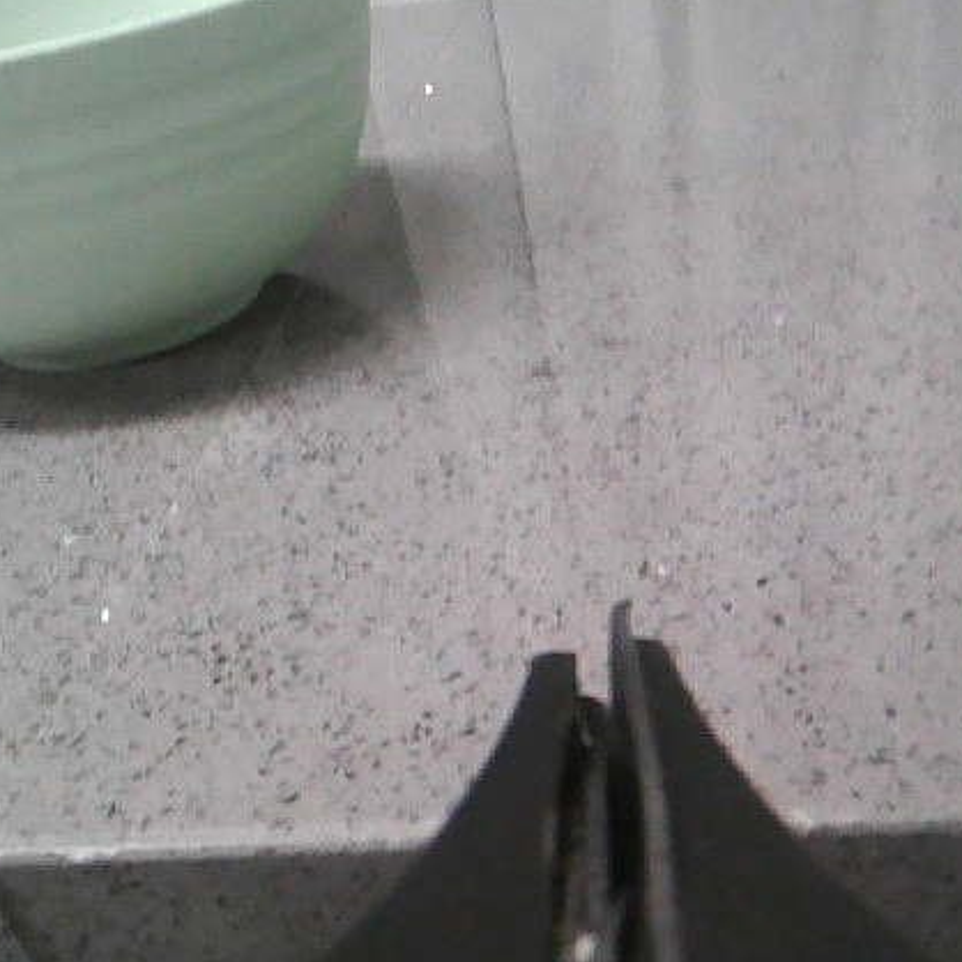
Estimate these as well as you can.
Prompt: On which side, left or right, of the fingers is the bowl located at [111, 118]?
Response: left

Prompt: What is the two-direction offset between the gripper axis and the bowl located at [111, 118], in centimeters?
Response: left by 10.9 cm, up by 4.5 cm

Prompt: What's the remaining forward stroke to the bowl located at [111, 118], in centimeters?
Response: 16.4 cm

